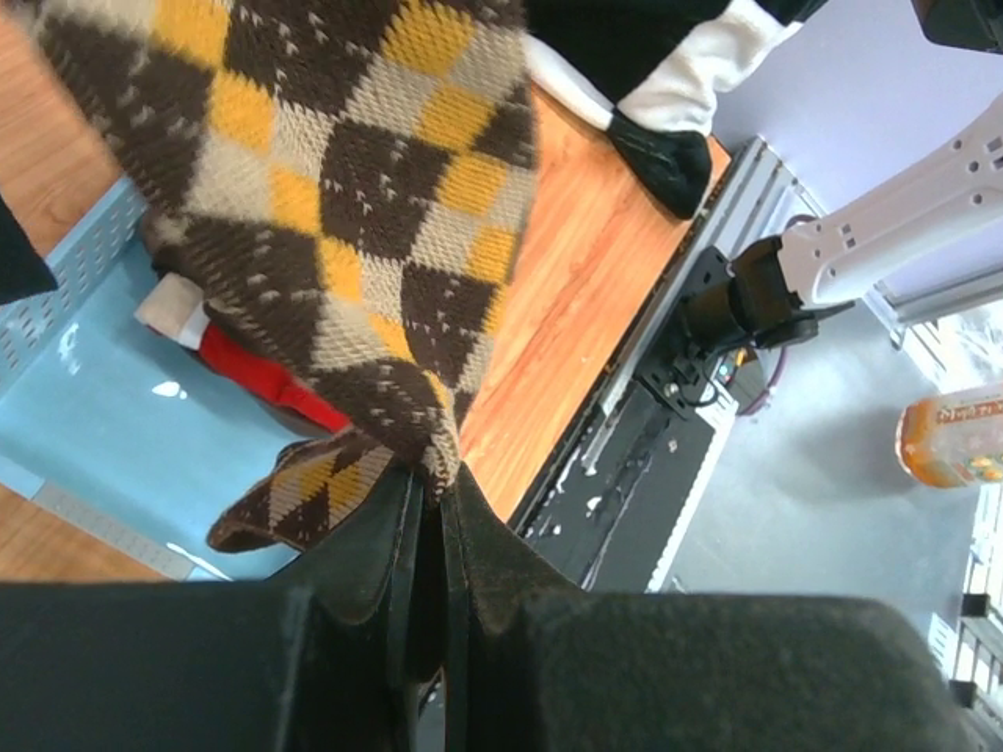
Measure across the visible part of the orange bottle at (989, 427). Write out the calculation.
Real span ≈ 10.0 cm
Edge pixels: (987, 388), (994, 483)
Span in pixels = √((994 − 987)² + (483 − 388)²) = 95 px
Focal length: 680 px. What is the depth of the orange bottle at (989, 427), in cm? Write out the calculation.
Distance = focal length × real span / span in pixels = 680 × 10.0 / 95 = 71.6 cm
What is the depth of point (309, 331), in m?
0.109
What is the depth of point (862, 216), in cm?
47.6
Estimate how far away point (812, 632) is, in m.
0.032
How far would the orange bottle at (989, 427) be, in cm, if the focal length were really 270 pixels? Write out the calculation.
Distance = focal length × real span / span in pixels = 270 × 10.0 / 95 = 28.4 cm
